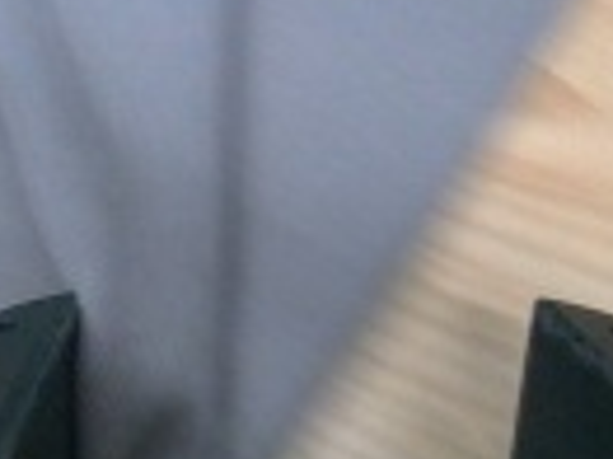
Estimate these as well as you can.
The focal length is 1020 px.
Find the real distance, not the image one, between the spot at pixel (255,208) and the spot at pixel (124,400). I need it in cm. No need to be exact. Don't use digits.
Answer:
three centimetres
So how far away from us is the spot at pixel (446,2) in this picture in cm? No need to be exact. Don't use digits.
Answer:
fourteen centimetres
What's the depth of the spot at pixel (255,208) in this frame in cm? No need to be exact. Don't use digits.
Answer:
eleven centimetres
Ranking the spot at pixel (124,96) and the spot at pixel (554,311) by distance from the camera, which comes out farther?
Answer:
the spot at pixel (124,96)
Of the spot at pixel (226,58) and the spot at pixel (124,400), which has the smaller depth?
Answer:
the spot at pixel (124,400)
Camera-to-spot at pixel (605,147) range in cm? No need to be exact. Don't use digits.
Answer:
fourteen centimetres
